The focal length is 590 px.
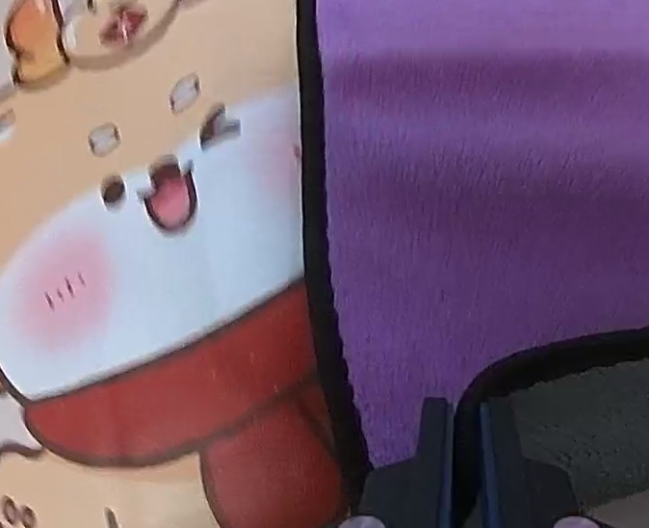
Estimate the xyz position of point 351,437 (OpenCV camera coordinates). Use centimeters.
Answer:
(0.7, 5.1, 16.9)

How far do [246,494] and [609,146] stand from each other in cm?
16.4

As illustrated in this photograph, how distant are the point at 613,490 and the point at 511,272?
0.074m

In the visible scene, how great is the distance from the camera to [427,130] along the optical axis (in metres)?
0.185

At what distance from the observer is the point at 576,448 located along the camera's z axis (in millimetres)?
126

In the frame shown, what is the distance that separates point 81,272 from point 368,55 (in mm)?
119

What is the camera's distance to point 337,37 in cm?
19.2

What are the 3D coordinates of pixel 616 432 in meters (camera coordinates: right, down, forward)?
(0.069, 0.041, 0.126)

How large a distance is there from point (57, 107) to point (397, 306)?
0.469 feet

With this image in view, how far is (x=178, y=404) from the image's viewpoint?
0.177 m

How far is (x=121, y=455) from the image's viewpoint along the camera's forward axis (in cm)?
17.5

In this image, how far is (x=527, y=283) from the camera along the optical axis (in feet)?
0.570

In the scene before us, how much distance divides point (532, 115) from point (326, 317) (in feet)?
0.311

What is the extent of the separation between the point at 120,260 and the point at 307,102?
0.079m

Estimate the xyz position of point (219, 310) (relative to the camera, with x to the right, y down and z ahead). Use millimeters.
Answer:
(-33, 14, 182)

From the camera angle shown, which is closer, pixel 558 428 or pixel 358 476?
pixel 558 428

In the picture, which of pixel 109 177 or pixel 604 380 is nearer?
pixel 604 380

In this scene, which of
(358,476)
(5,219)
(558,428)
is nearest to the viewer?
(558,428)

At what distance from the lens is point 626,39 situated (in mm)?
189

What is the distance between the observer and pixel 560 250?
0.175 meters

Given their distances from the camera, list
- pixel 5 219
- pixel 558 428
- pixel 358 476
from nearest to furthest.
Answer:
pixel 558 428 → pixel 358 476 → pixel 5 219

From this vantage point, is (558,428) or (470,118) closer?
(558,428)

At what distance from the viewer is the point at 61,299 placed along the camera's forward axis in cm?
18.6
